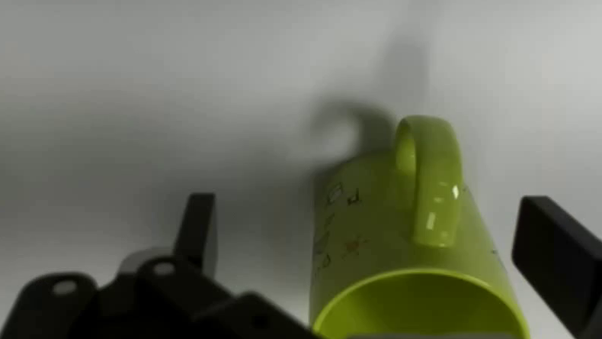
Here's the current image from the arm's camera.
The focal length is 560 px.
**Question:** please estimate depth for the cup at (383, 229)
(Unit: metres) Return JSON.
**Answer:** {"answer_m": 0.232}

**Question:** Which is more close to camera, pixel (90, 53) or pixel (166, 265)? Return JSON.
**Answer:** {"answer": "pixel (166, 265)"}

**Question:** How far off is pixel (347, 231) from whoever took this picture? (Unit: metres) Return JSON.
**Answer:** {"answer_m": 0.245}

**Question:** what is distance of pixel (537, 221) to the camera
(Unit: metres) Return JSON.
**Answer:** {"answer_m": 0.153}

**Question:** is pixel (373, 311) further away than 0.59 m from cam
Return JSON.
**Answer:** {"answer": false}

